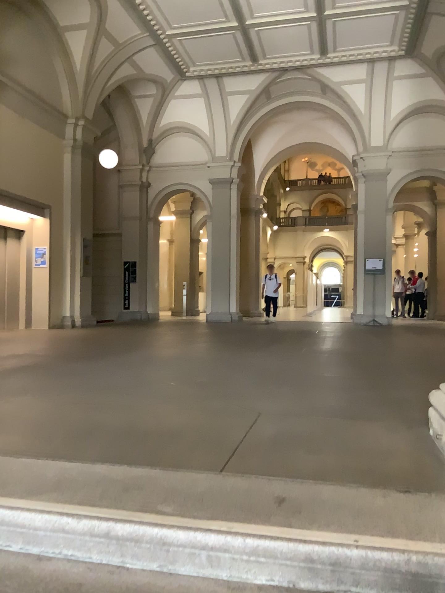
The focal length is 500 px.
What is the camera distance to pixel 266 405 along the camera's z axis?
9.80 feet

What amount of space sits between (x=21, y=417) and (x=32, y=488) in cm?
111

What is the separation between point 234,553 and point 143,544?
10.9 inches

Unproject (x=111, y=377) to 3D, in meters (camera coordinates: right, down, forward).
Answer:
(-0.89, 0.71, 4.02)

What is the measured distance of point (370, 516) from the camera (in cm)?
149

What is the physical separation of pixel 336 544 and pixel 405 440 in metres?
1.07

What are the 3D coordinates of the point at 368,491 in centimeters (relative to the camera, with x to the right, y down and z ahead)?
(50, 68, 167)

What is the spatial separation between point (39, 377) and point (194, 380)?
1266 mm

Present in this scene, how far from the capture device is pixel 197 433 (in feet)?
7.73

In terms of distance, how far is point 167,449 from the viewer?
2.10 meters

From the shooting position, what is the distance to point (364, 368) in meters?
4.45

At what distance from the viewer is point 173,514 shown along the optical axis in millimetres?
1484

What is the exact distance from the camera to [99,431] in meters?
2.38

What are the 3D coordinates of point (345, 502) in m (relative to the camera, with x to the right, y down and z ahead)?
(0.39, 0.68, 1.58)

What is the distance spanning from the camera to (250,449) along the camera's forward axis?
6.97ft

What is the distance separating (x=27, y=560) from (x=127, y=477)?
1.33 ft

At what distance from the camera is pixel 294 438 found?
2.31 m
